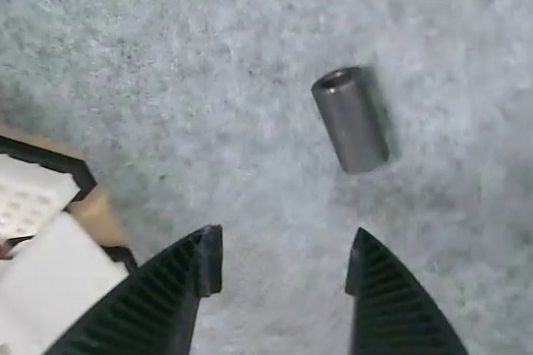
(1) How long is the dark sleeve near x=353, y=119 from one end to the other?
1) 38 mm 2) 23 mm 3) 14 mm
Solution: 1
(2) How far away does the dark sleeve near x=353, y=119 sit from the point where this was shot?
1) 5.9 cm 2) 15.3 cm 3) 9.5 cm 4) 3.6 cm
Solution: 2
